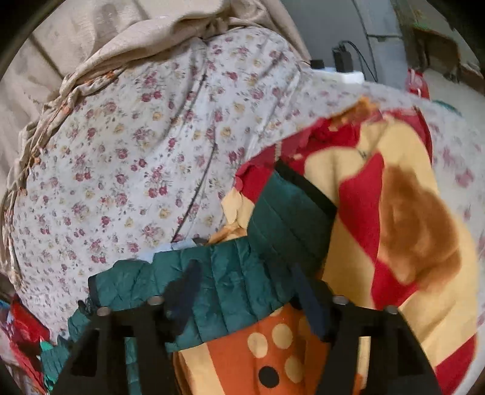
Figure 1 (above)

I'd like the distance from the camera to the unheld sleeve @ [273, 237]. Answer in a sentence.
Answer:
Relative to the camera, the unheld sleeve @ [273, 237] sits at a depth of 25.1 centimeters.
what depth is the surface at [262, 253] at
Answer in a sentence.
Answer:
The surface at [262, 253] has a depth from the camera of 27.4 centimeters.
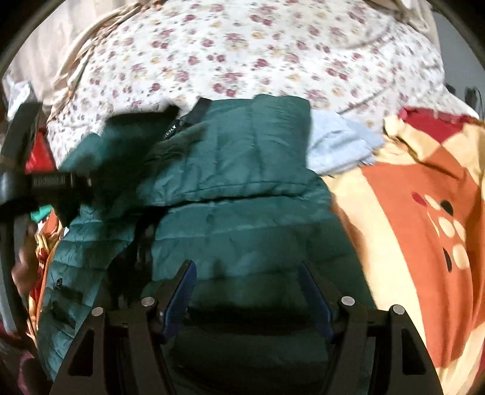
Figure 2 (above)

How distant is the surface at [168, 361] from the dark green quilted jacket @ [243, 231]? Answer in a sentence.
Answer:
Between the dark green quilted jacket @ [243, 231] and the surface at [168, 361], the distance is 13.3 centimeters.
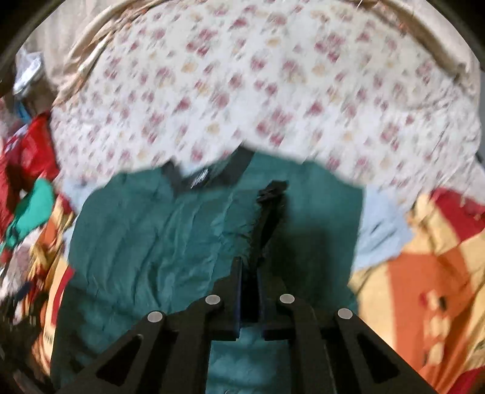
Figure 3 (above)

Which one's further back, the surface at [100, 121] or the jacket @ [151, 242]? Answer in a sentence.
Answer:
Checking the surface at [100, 121] against the jacket @ [151, 242], the farther from the camera turns out to be the surface at [100, 121].
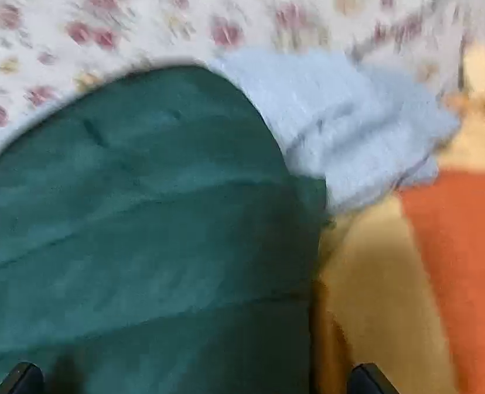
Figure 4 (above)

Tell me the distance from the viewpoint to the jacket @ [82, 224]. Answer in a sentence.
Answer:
The jacket @ [82, 224] is at a depth of 14.6 centimeters.
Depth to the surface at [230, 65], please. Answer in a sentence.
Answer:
The surface at [230, 65] sits 31.1 centimeters from the camera.
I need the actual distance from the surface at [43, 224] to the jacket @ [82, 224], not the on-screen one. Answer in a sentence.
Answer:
The jacket @ [82, 224] lies at a distance from the surface at [43, 224] of about 2.4 centimeters.
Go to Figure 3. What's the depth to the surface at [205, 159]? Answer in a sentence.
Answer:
The distance between the lens and the surface at [205, 159] is 34.2 centimeters.
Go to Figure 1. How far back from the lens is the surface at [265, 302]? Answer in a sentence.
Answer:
The surface at [265, 302] lies at roughly 24.2 centimeters from the camera.
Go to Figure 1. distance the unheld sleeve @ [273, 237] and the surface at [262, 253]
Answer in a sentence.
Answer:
A straight line from the unheld sleeve @ [273, 237] to the surface at [262, 253] would be 3.6 centimeters long.
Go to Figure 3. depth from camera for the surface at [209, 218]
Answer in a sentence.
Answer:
Along the camera's viewing axis, the surface at [209, 218] is 24.3 centimeters out.
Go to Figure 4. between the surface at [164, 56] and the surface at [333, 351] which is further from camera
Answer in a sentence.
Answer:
Comparing the surface at [333, 351] and the surface at [164, 56], the more distant object is the surface at [164, 56].
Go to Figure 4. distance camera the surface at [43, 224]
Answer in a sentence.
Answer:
The surface at [43, 224] sits 15.1 centimeters from the camera.
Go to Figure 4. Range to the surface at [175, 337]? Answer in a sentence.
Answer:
The z-distance from the camera to the surface at [175, 337] is 11.0 centimeters.
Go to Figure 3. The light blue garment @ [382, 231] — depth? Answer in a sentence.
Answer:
The camera is separated from the light blue garment @ [382, 231] by 24.8 centimeters.
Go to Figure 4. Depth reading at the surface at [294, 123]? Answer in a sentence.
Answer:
Along the camera's viewing axis, the surface at [294, 123] is 26.2 centimeters out.
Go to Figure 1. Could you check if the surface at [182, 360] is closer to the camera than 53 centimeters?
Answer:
yep
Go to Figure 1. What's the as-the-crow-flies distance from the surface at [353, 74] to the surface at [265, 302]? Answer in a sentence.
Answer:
Going straight from the surface at [353, 74] to the surface at [265, 302] covers 59.5 centimeters.
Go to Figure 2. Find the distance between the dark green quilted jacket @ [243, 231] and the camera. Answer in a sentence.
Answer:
From the lens, the dark green quilted jacket @ [243, 231] is about 17.6 centimeters away.
